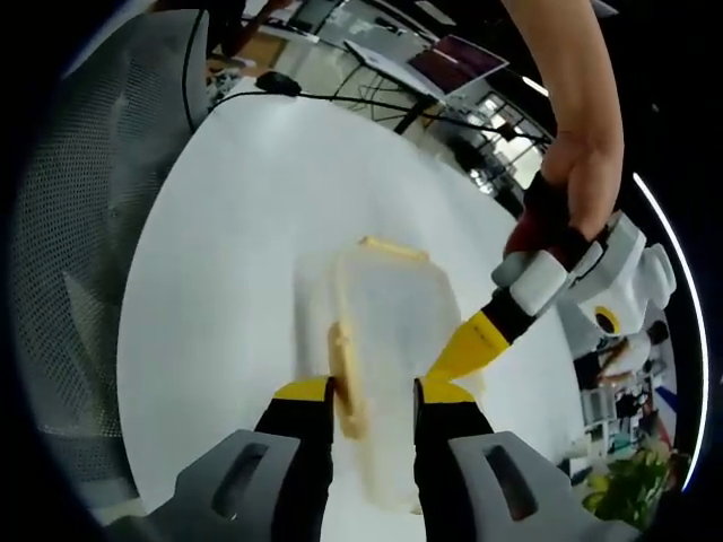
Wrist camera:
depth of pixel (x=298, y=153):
28 cm
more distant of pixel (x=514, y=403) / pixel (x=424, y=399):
pixel (x=514, y=403)
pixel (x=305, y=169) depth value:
27 cm
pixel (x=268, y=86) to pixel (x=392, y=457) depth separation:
16 cm
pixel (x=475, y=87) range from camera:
377 cm
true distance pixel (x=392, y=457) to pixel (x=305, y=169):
33 cm
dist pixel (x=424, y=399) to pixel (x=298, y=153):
32 cm
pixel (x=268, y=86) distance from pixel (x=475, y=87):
577 cm
